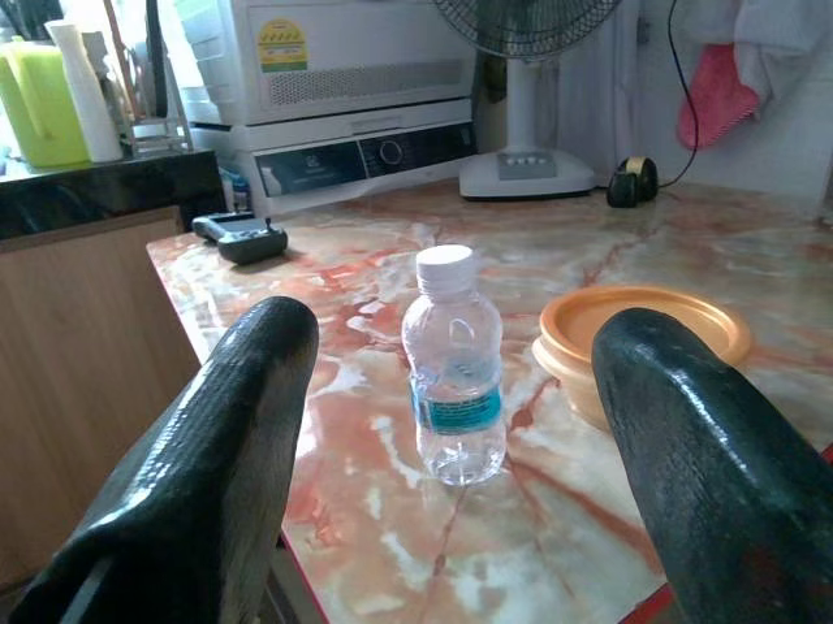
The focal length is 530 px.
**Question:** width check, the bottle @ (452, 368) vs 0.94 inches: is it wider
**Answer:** yes

